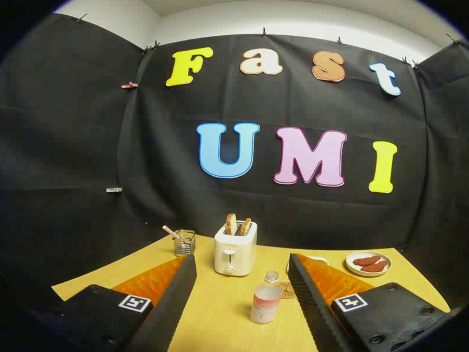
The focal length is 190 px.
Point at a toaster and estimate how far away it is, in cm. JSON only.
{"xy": [235, 248], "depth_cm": 53.0}
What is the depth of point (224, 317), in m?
0.349
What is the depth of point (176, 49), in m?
0.967
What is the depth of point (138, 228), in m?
0.956
